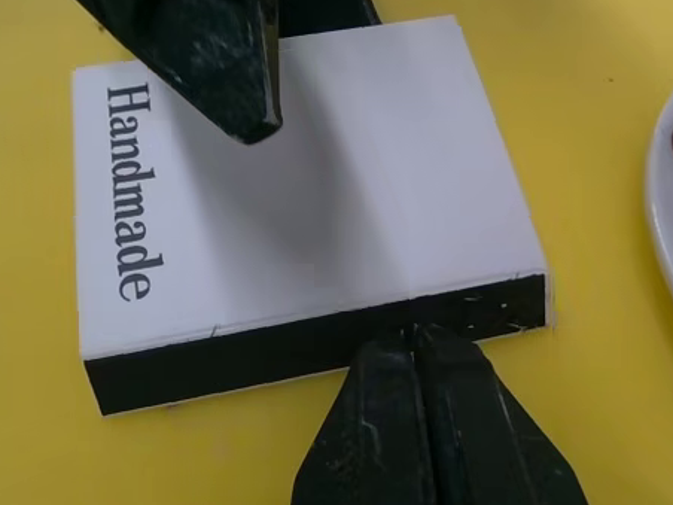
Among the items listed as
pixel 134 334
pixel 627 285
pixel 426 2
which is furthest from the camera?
pixel 426 2

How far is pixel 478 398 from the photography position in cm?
7.0

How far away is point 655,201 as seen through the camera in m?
0.112

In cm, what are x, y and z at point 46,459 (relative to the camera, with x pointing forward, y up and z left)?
(10.4, -3.7, 5.2)

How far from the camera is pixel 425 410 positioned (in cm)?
7.2

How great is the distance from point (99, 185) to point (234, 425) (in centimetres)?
5.2

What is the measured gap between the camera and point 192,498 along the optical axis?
10.0 centimetres

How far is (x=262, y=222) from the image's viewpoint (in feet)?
0.344

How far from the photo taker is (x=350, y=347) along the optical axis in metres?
0.100

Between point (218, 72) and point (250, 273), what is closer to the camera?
point (218, 72)

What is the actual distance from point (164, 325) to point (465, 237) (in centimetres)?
5.4

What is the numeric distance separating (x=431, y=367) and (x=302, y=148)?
0.173 feet

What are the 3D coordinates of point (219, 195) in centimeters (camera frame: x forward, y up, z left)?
(10.8, 1.0, 2.1)

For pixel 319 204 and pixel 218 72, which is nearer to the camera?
pixel 218 72

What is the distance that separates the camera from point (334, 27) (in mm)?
140

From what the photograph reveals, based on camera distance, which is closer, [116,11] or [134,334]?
[116,11]

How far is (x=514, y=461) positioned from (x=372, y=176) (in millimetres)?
62

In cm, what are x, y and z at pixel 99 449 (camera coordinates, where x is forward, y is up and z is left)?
(10.4, -3.6, 4.3)

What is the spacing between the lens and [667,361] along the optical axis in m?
0.109

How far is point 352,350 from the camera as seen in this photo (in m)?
0.101

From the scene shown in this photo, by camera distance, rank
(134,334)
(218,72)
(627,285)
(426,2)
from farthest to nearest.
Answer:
(426,2)
(627,285)
(134,334)
(218,72)

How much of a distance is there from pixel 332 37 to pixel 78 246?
67mm
